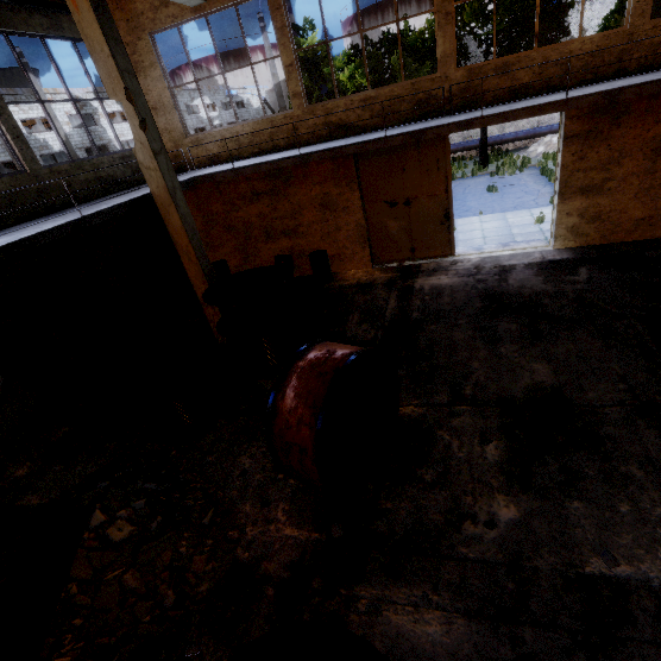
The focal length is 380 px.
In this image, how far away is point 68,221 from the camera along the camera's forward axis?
707cm

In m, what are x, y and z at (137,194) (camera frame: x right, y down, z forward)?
(-4.41, -3.10, 9.08)

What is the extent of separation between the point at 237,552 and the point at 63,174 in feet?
31.9

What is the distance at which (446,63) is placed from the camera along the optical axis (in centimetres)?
979

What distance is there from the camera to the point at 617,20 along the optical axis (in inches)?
638

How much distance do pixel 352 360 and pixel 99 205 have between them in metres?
7.33

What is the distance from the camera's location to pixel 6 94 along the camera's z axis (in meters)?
30.1

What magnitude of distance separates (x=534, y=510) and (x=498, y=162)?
1072 inches

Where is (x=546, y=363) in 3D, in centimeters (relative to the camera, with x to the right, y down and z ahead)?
(409, 63, 700)

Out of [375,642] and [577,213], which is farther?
[577,213]

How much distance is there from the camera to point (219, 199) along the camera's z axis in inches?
526

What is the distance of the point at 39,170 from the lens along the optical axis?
9.20 m

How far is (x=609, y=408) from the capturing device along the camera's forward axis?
5.76 meters

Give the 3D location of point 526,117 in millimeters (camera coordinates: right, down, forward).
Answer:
(4079, -4413, 7941)

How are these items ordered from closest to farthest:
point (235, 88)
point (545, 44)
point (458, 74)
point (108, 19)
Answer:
point (108, 19) → point (458, 74) → point (545, 44) → point (235, 88)

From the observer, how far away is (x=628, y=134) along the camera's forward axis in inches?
373

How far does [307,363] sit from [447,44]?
9310mm

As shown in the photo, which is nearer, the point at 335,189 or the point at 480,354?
the point at 480,354

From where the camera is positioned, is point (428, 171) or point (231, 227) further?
point (231, 227)

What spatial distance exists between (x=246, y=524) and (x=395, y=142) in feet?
27.3

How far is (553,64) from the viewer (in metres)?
9.22

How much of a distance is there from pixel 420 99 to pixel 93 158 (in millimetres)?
8793

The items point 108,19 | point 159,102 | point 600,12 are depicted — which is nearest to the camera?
point 108,19
